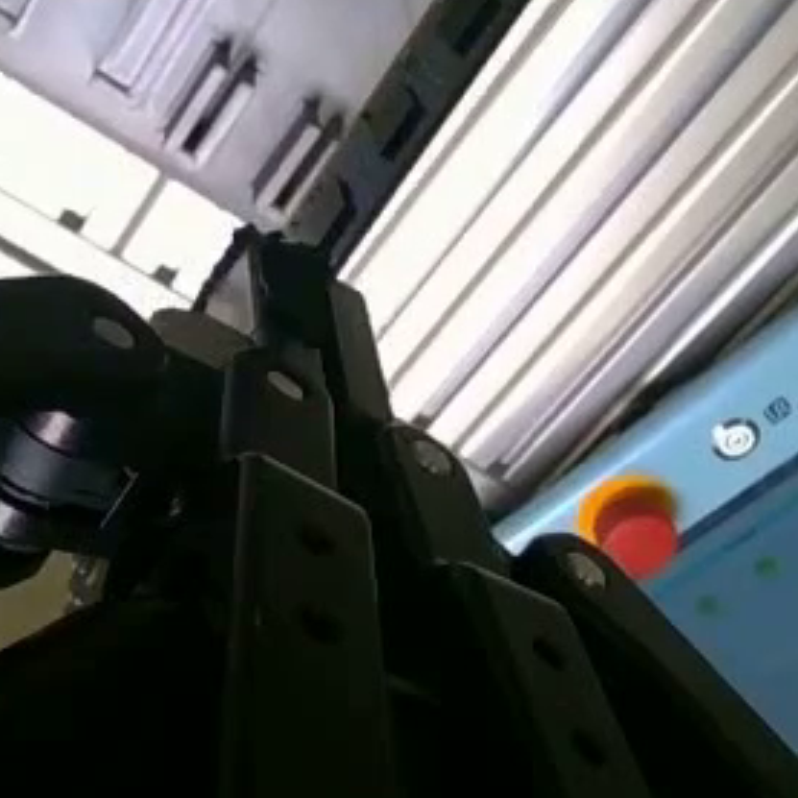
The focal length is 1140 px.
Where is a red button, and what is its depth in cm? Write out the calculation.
Location: (638, 531)
Edges: (614, 501), (669, 556)
Span in the image = √((669 - 614)² + (556 - 501)²) = 78 px
Actual span ≈ 2.8 cm
Depth = focal length · actual span / span in the image = 1140 · 2.8 / 78 = 40.9 cm
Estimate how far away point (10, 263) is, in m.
0.427
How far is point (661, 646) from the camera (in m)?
0.106
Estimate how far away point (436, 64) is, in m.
0.157
